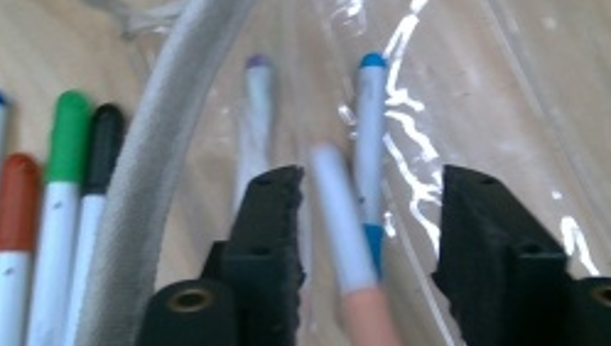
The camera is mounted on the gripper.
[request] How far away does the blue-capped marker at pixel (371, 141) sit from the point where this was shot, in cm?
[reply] About 25.9 cm
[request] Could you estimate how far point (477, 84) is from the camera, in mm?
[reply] About 284 mm
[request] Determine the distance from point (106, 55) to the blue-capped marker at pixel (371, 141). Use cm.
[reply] About 14.4 cm
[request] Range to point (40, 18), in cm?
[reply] About 28.4 cm
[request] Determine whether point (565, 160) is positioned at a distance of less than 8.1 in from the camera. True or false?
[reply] False
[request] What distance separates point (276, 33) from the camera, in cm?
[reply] About 28.4 cm
